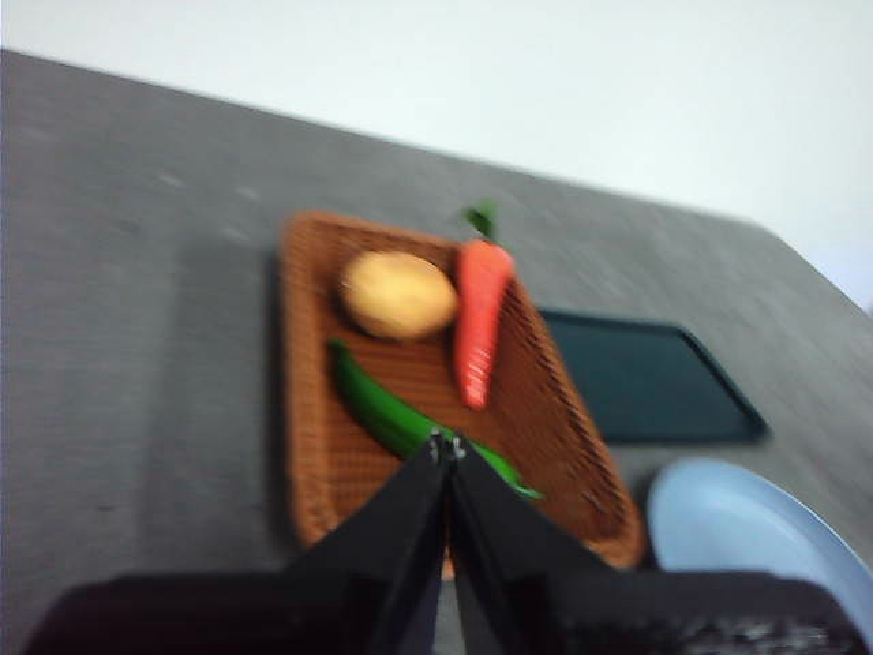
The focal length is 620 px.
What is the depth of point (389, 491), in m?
0.10
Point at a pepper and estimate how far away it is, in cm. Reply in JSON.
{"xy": [389, 414], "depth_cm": 37.5}
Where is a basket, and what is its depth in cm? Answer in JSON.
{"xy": [307, 452], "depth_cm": 29.6}
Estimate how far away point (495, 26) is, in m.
0.73
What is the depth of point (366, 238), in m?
0.48
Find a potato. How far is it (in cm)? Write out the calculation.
Position in the image: (398, 294)
Endpoints: (338, 296), (457, 296)
Span in pixels = 457 - 338 = 119 px
Real span ≈ 8.9 cm
Distance from the camera = focal length · real span / span in pixels = 620 · 8.9 / 119 = 46.4 cm
